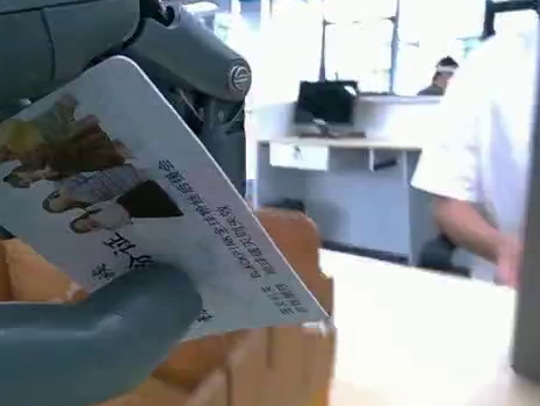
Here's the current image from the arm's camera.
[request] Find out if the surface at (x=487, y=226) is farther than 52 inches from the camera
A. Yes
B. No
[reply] B
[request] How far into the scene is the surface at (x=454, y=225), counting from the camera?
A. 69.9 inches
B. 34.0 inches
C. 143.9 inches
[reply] B
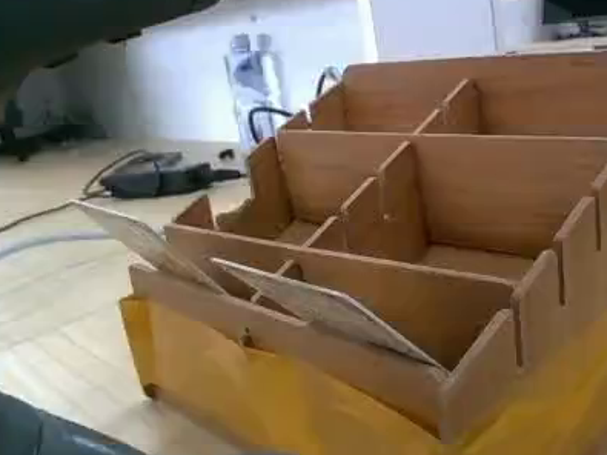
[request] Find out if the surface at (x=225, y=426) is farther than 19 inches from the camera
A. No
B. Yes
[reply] A
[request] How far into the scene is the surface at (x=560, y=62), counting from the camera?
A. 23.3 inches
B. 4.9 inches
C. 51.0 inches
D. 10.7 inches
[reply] D
